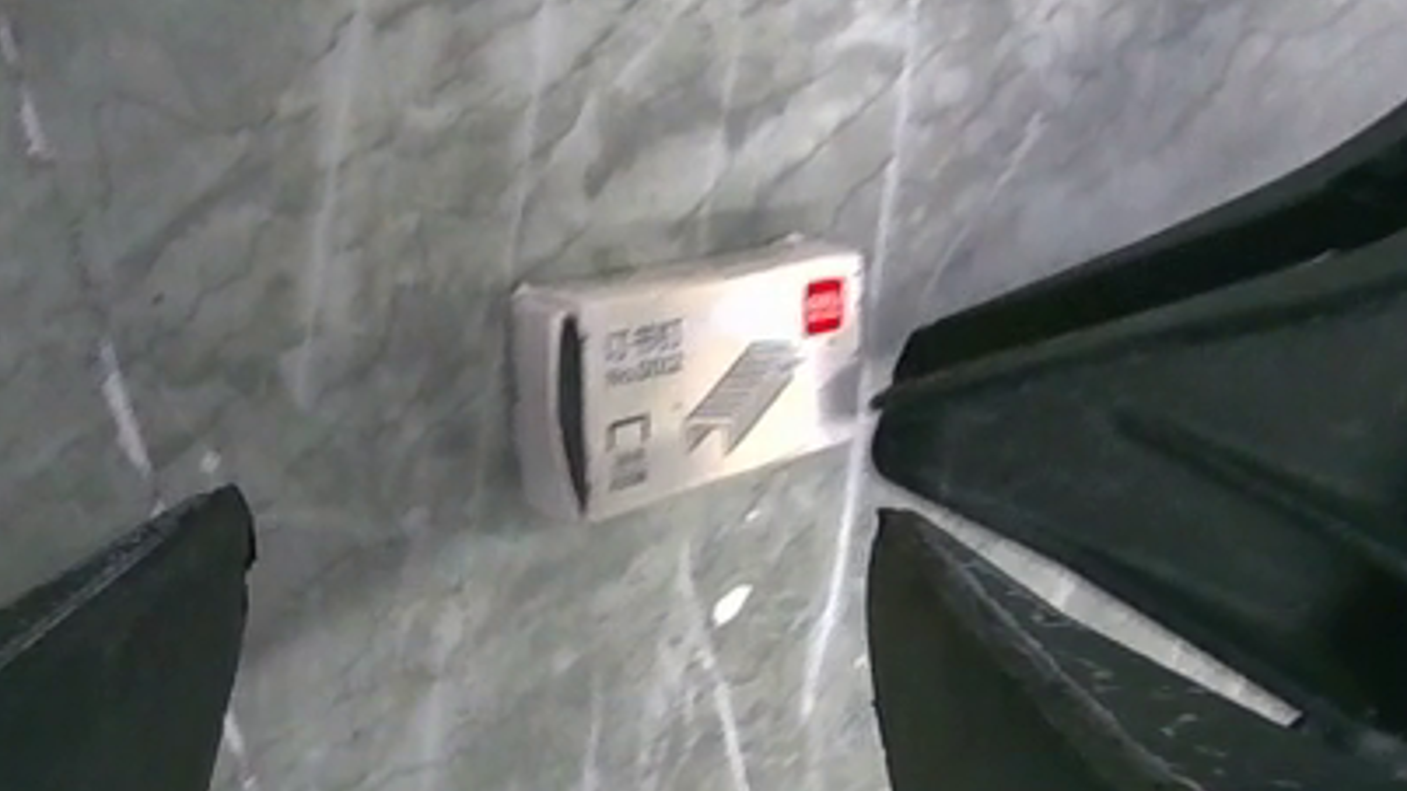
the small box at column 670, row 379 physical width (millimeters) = 31
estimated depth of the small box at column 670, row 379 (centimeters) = 19.2
